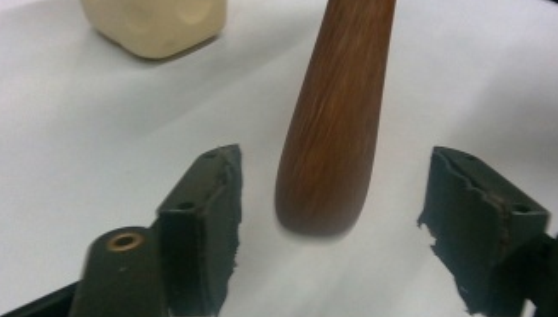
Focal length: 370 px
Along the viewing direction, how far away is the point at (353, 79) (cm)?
about 13.3 centimeters

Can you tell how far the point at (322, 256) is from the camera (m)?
about 0.178 meters

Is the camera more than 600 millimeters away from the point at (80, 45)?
no

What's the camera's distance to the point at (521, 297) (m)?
about 0.074 meters

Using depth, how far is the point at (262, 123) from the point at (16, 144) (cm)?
about 13.5 centimeters

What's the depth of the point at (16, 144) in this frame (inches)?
about 8.1 inches

